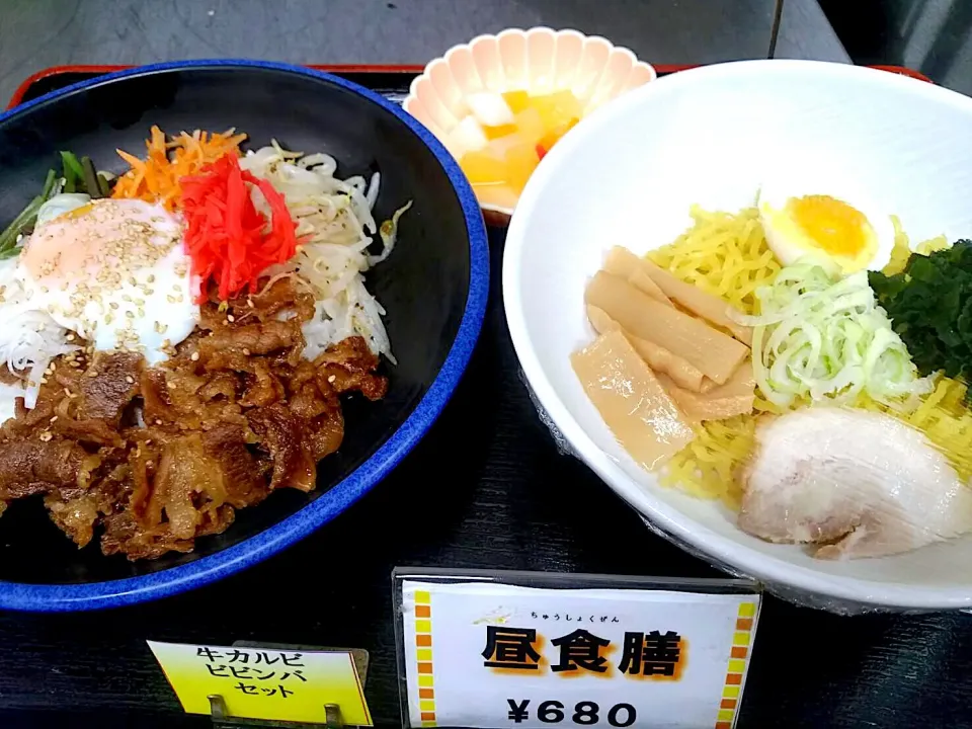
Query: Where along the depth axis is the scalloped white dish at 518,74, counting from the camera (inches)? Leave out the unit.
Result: 22
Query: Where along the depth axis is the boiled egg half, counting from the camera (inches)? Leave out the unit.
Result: 18
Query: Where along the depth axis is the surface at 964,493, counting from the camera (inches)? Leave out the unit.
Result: 15
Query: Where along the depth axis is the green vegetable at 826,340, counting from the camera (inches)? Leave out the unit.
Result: 16
